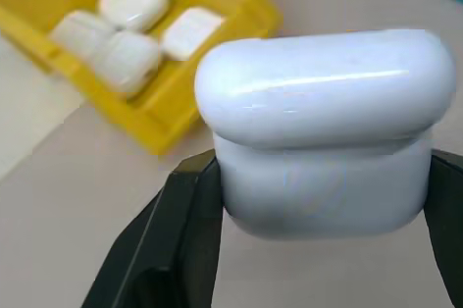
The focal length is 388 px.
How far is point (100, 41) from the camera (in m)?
0.27
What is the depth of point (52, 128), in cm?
25.9
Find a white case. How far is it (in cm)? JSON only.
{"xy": [325, 133], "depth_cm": 7.4}
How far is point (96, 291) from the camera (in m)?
0.06
